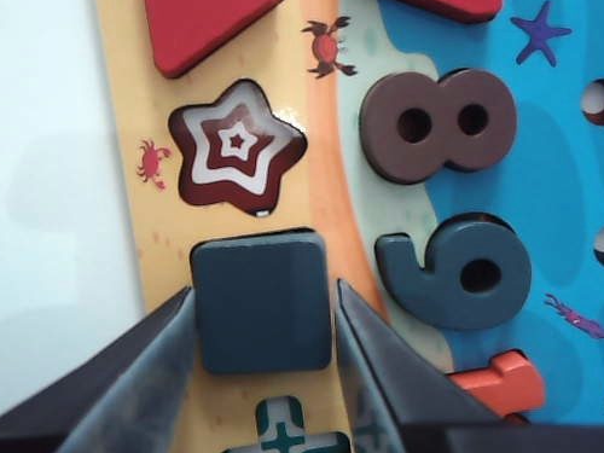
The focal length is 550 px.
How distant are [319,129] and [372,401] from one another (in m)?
0.08

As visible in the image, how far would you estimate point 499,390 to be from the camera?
0.14 meters

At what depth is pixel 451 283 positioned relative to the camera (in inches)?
5.52

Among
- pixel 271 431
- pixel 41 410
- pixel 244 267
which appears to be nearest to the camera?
pixel 41 410

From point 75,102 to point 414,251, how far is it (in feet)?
0.30

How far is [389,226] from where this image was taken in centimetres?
14.4

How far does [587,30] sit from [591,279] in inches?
2.60

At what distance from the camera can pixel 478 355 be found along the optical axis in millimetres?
150

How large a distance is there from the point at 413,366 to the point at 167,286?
0.08m

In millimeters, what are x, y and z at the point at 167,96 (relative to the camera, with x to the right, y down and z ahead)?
(-33, -32, 135)

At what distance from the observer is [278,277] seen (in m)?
0.13

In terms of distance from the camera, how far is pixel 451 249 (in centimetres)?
13.9

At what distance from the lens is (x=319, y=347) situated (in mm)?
133

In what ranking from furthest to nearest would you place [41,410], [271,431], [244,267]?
[271,431] > [244,267] > [41,410]

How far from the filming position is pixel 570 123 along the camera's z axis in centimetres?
14.5

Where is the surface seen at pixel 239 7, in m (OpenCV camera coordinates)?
(-0.015, -0.051, 0.127)

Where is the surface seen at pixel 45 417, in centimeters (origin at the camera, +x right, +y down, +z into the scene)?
(-3.2, 2.4, 6.9)

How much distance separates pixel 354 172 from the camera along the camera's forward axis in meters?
0.14

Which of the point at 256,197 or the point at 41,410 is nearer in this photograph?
the point at 41,410

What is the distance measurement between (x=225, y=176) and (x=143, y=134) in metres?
0.02

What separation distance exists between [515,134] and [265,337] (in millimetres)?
79

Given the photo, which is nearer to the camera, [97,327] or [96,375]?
[96,375]

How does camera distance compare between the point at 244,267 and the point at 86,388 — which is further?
the point at 244,267
